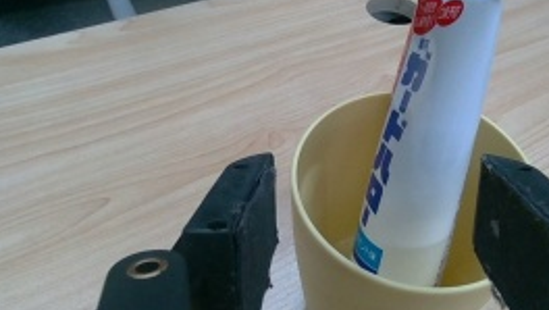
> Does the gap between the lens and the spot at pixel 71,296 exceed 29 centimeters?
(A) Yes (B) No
(B) No
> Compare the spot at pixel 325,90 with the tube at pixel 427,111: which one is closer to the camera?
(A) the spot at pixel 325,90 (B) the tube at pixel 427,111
(B) the tube at pixel 427,111
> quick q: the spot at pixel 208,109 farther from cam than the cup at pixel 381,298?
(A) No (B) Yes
(B) Yes
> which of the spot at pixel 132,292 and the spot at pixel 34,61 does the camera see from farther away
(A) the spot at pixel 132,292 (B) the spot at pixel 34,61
(B) the spot at pixel 34,61
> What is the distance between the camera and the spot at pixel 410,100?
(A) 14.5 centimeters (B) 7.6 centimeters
(A) 14.5 centimeters
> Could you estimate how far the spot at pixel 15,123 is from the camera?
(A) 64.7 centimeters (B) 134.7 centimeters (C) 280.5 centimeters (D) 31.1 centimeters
(D) 31.1 centimeters
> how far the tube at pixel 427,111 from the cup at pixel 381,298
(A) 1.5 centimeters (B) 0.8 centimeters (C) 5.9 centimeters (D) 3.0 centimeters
(C) 5.9 centimeters
